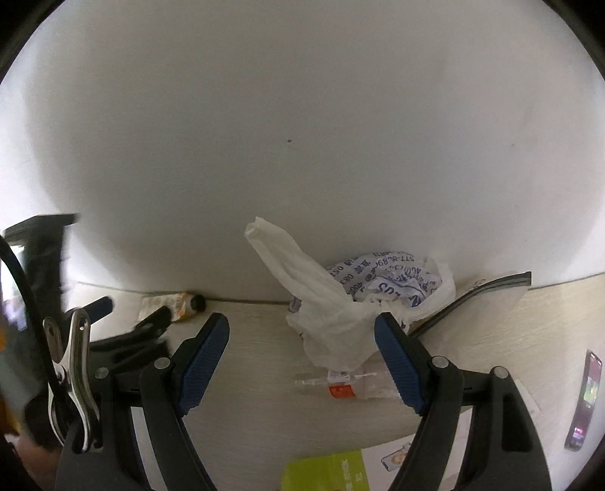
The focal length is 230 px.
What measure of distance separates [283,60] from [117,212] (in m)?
0.178

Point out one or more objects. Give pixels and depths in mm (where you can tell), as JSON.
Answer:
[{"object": "crumpled plastic bag", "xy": [340, 321]}, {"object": "small clear bottle", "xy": [340, 383]}, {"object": "tube", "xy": [178, 304], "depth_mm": 234}]

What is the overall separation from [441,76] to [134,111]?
0.175 m

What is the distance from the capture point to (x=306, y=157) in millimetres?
130

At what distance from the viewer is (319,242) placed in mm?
183

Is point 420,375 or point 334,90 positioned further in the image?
point 334,90

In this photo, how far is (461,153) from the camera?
0.380ft

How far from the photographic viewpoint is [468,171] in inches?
4.92

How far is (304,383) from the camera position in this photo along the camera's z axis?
19.2cm

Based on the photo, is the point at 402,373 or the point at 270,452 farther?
the point at 270,452

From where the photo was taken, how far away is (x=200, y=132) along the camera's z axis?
0.113 meters

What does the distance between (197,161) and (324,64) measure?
9.4 centimetres

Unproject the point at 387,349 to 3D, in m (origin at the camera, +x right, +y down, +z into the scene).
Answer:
(0.036, 0.042, 0.092)

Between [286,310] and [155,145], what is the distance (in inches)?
7.63

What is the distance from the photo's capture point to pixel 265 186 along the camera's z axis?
0.145 metres

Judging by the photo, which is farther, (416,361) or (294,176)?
(294,176)

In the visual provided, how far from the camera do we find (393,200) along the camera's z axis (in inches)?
5.91

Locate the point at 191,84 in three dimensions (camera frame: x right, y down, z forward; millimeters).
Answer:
(-60, -90, 89)
